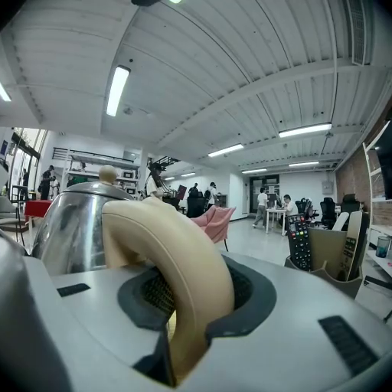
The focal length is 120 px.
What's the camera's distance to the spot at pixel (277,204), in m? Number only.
3.904
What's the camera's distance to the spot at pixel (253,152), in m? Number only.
3.956
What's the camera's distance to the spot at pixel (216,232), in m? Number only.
1.738
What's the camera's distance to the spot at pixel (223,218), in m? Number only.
1.848
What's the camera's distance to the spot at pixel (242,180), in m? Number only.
5.267
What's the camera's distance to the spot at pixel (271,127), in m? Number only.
2.430
